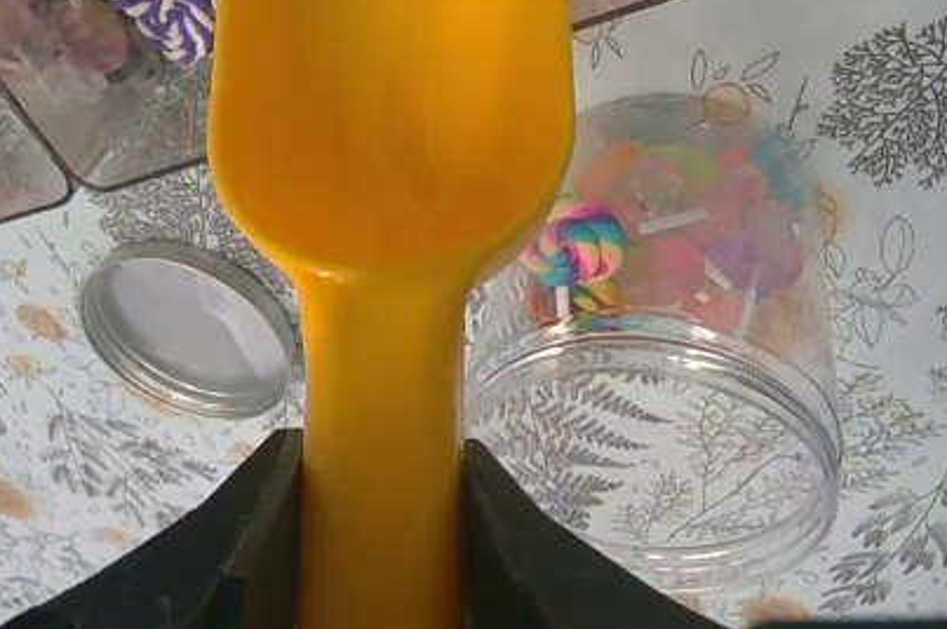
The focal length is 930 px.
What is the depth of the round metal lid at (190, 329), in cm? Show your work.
Real size ≈ 8.5 cm
Endpoints: (90, 280), (288, 378)
Size in pixels = √((288 − 90)² + (378 − 280)²) = 221 px
Distance = focal length × real size ÷ size in pixels = 930 × 8.5 ÷ 221 = 35.8 cm
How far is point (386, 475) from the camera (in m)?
0.119
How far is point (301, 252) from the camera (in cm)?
11.9
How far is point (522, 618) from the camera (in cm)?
7.7
